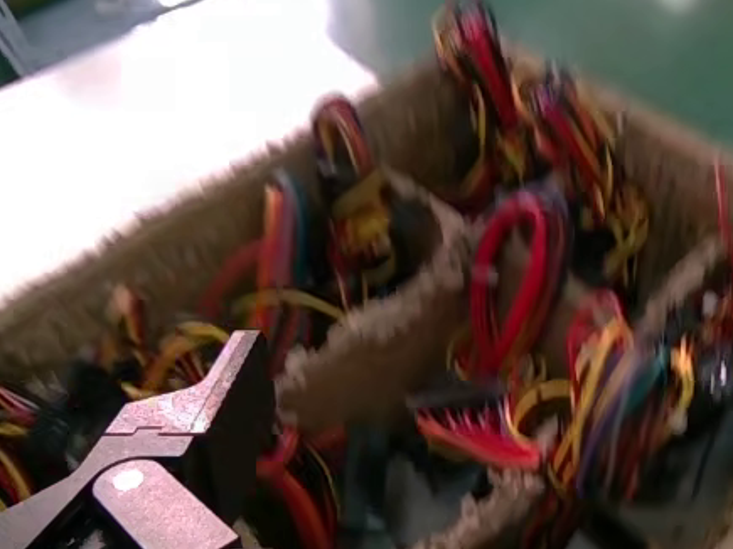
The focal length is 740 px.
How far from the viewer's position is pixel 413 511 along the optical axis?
0.359 metres

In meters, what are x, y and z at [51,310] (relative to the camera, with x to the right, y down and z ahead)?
(-0.130, 0.016, 0.326)

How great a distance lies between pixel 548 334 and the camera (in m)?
0.304

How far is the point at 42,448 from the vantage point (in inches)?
11.26

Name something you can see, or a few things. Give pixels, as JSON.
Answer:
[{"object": "wire bundles", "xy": [597, 384]}]

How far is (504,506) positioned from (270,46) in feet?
2.494

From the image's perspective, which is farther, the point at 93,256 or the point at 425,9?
the point at 425,9

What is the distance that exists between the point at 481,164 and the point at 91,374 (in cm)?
22.8

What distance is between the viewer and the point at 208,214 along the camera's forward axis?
34.9 cm

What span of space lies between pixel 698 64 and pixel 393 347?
5.847 ft

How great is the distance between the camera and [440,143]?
40.5 cm

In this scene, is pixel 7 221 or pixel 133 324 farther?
pixel 7 221

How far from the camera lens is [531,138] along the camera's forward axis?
13.98 inches

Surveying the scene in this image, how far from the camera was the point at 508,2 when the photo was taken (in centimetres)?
212.4

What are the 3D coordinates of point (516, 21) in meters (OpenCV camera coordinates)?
(0.426, -0.712, 2.059)

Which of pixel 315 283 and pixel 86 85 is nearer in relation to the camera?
pixel 315 283

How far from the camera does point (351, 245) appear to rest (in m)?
0.352

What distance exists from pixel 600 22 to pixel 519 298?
6.271ft
